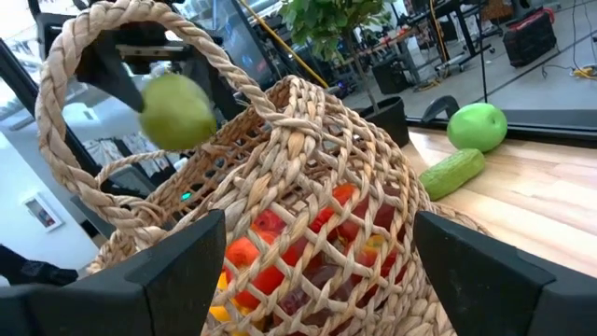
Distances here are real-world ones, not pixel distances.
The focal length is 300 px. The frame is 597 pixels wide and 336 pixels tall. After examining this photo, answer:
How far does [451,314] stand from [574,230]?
0.301m

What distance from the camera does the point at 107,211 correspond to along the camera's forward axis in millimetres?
154

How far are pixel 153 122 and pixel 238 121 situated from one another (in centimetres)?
12.2

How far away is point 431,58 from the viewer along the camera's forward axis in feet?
15.341

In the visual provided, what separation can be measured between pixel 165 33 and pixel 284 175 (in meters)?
0.269

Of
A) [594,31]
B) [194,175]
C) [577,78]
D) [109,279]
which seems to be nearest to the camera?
[109,279]

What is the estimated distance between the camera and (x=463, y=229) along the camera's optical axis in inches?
3.49

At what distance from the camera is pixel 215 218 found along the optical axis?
95 millimetres

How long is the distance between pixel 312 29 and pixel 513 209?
459 mm

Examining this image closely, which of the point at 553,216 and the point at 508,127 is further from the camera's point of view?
the point at 508,127

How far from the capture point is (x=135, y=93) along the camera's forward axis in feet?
0.948

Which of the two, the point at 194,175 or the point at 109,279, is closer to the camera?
the point at 109,279

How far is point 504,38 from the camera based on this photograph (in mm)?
3598

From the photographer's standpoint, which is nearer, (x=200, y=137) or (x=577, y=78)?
(x=200, y=137)

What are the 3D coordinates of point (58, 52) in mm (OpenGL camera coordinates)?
(-100, 49, -125)

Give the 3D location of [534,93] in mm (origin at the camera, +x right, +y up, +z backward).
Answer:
(2258, 718, -2827)

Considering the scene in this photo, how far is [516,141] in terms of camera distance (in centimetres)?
47.8

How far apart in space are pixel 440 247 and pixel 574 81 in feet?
11.879

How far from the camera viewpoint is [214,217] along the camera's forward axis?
96 millimetres

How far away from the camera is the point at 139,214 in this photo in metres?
0.364

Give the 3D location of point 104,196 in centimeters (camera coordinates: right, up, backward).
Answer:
(-9.7, -1.4, -15.3)

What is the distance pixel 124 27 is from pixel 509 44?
14.554ft

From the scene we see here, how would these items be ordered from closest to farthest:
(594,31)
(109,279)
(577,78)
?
(109,279) < (577,78) < (594,31)
